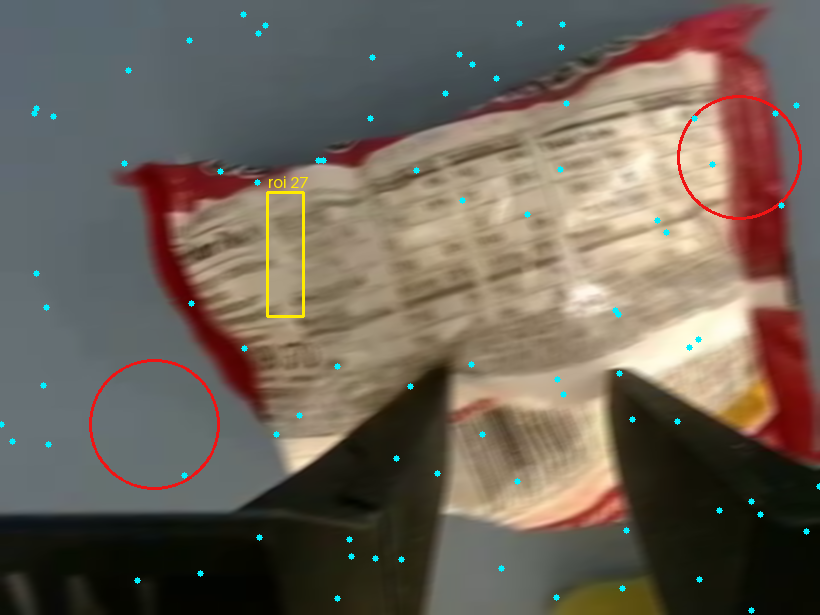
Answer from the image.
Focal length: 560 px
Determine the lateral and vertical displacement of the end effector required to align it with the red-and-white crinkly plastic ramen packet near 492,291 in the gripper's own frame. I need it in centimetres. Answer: left by 0.9 cm; up by 2.2 cm
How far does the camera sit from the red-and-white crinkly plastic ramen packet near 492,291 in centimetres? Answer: 10.2 cm
